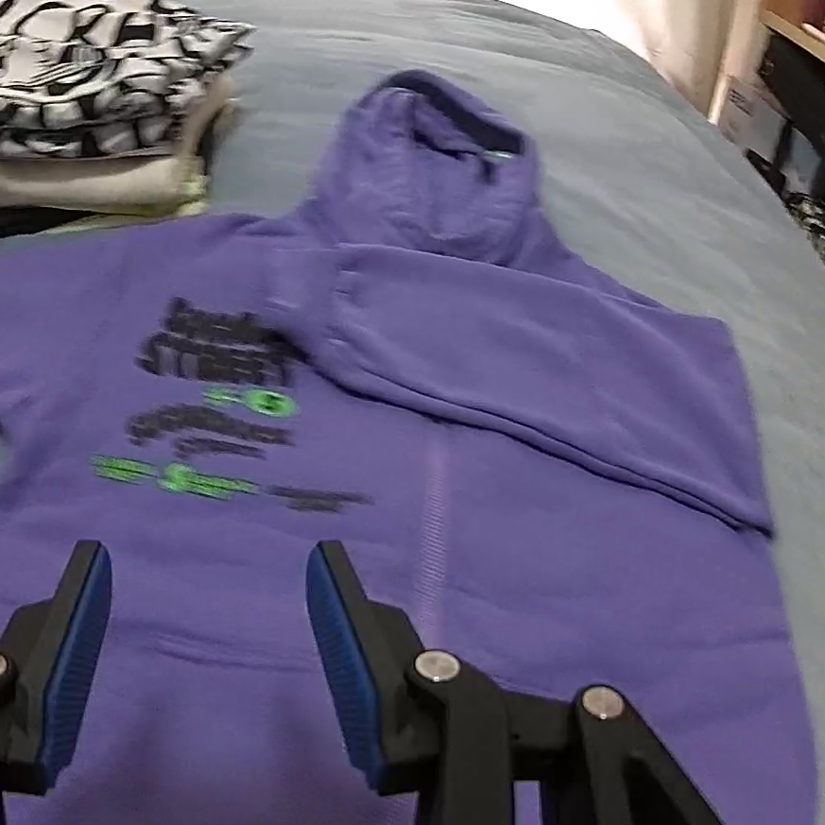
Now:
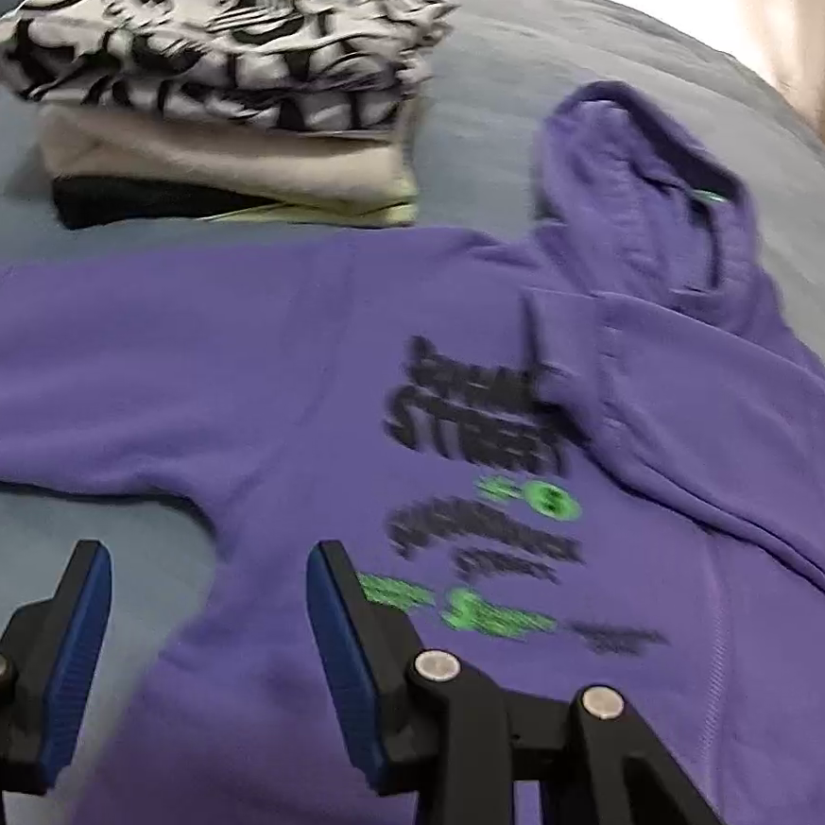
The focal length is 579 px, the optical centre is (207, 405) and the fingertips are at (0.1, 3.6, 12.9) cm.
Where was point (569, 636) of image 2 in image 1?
[271, 497]
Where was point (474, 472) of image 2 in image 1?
[203, 386]
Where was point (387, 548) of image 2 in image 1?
[124, 440]
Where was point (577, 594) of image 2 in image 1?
[282, 467]
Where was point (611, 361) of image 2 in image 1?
[343, 296]
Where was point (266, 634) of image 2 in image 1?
[36, 500]
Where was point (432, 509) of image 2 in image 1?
[164, 413]
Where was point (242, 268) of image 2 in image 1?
[54, 265]
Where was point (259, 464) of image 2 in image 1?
[38, 390]
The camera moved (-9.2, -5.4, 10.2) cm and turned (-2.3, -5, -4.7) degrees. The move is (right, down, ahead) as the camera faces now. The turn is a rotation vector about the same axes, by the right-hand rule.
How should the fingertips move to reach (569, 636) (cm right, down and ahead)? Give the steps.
Same point in image 1: (271, 497)
Lens distortion: too large to triangulate
Estimated depth: about 18.7 cm
Right of the camera: about 14.6 cm
Down from the camera: about 9.3 cm
From the fingertips = (right, down, depth) - fingertips = (14.6, 9.3, 18.7) - (0.1, 3.6, 12.9) = (14.5, 5.7, 5.8) cm
Would the fingertips close on that exact spot? no
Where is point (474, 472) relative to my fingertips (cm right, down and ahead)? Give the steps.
Same point in image 1: (203, 386)
Lens distortion: too large to triangulate
Estimated depth: about 24.2 cm
Right of the camera: about 12.1 cm
Down from the camera: about 3.0 cm
From the fingertips = (right, down, depth) - fingertips = (12.1, 3.0, 24.2) - (0.1, 3.6, 12.9) = (12.0, -0.6, 11.3) cm
Would the fingertips close on that exact spot? no
